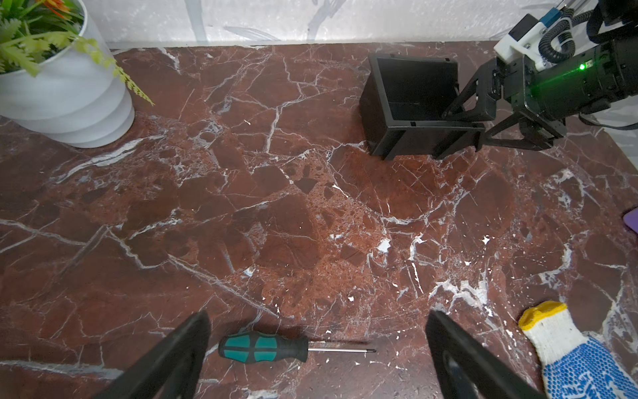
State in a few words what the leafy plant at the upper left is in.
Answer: In a white pot
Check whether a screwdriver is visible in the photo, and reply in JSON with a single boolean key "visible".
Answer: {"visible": true}
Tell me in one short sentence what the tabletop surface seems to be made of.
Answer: It seems to be made of reddish-brown marble with white veins.
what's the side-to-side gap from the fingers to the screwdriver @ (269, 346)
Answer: Left 0.045 m
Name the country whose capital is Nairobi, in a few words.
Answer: Kenya
